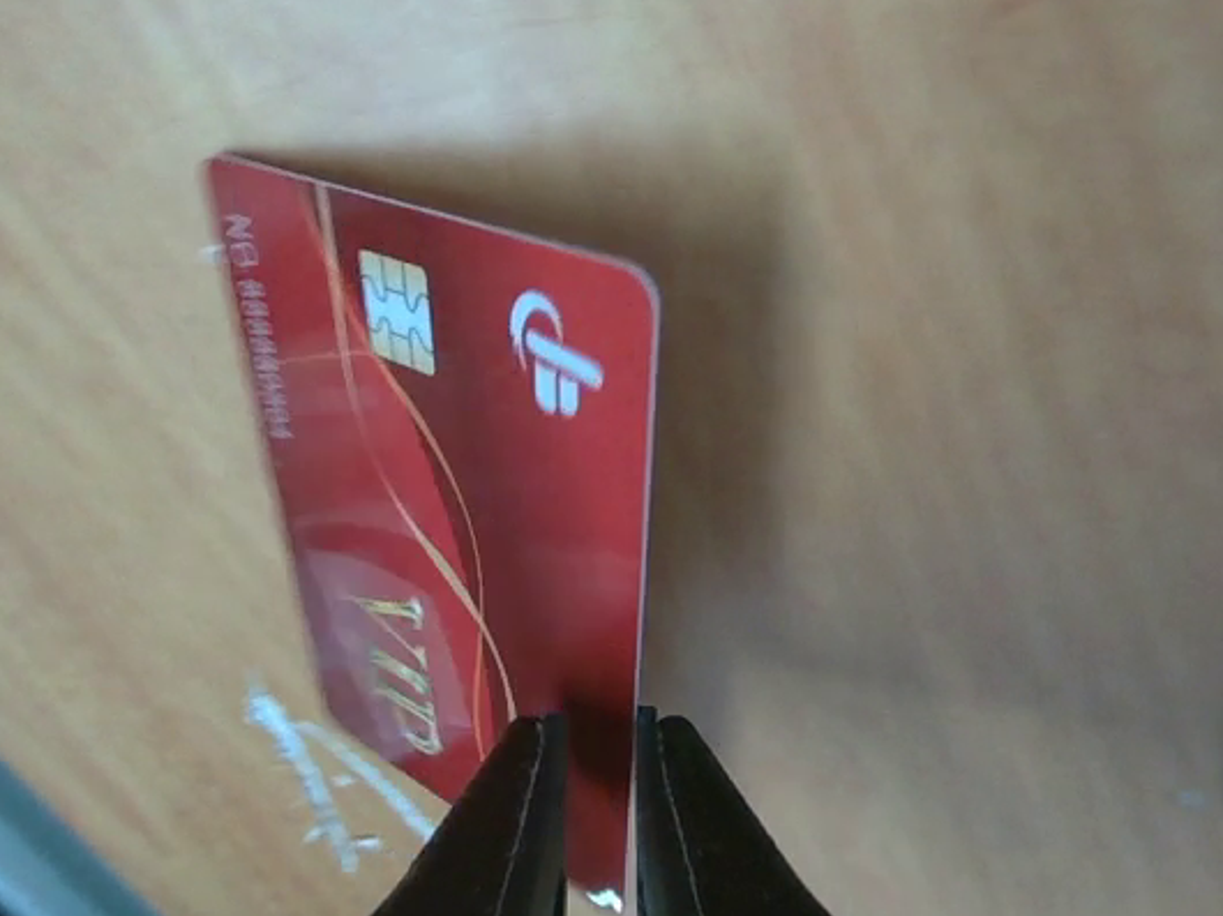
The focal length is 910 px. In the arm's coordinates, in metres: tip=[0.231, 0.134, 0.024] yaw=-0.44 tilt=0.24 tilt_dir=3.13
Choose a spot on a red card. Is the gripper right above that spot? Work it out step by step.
Red card: pixel (453, 372)
Where the gripper would land: (600, 760)
Error right in the image ≈ -0.015 m
Error up in the image ≈ 0.042 m
Image right, in the arm's axes = (cos(yaw), sin(yaw)) = (cos(-0.44), sin(-0.44)) = (0.905, -0.426)
Image up, in the arm's axes = (-sin(yaw), cos(yaw)) = (0.426, 0.905)
Move = error right · image right + error up · image up = -0.015 · (0.905, -0.426) + 0.042 · (0.426, 0.905) = (0.004, 0.044) m
Target = tip + move = (0.231, 0.134) + (0.004, 0.044) = (0.235, 0.178) m
Length of the move = √(0.004² + 0.044²) = 0.044 m
Lined up (within 0.02 m)? 0.044 ≥ 0.02, so no
